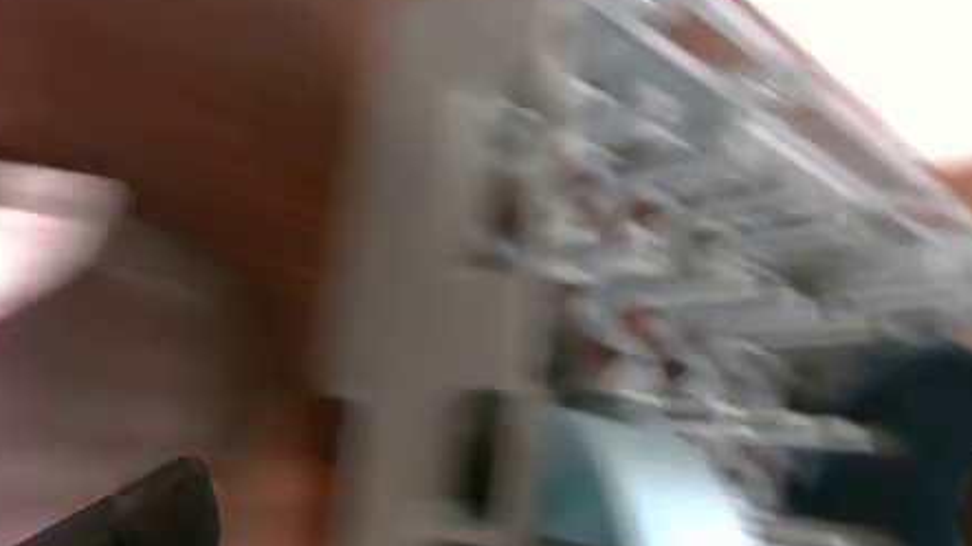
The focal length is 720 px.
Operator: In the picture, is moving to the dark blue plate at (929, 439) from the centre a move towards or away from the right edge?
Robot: towards
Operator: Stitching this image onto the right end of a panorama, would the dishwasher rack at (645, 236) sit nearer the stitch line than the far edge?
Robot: no
